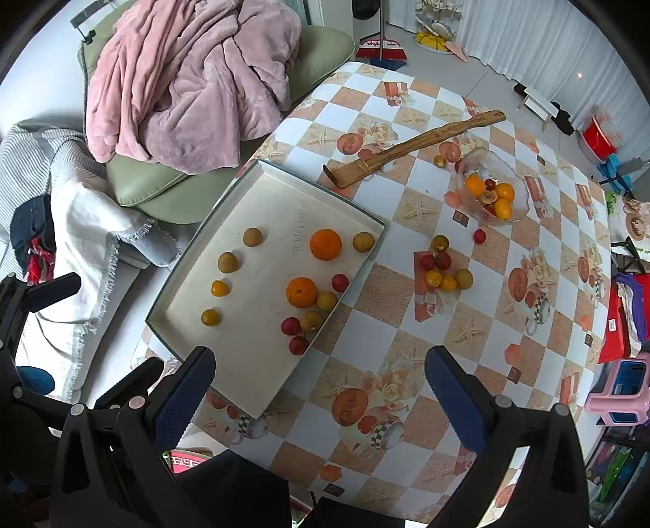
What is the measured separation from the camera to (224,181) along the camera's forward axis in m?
0.747

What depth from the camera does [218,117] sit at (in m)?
0.489

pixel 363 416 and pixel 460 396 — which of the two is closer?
pixel 460 396

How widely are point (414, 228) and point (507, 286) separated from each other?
168mm

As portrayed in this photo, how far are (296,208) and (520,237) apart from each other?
36.0cm

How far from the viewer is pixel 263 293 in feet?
1.041

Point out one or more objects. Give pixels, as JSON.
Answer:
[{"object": "glass bowl", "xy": [493, 190]}]

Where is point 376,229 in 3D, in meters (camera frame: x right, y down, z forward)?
(0.077, -0.064, 0.323)

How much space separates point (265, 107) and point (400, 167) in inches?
15.78

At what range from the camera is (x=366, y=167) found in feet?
1.142

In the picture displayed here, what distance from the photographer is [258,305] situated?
0.315 meters

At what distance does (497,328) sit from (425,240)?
16.4cm

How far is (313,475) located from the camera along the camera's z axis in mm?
260

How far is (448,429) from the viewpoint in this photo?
256 mm

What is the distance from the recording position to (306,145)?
1.220 ft

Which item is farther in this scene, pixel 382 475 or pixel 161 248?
pixel 161 248

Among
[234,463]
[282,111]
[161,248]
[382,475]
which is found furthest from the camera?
[161,248]

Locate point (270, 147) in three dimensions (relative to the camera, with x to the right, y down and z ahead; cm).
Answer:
(-8.0, -21.7, 37.3)
